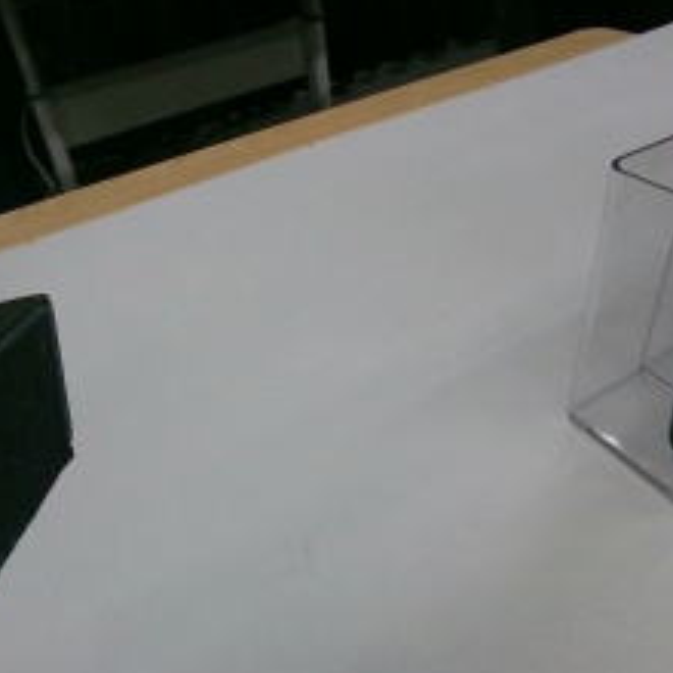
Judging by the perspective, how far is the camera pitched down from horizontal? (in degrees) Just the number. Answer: 39
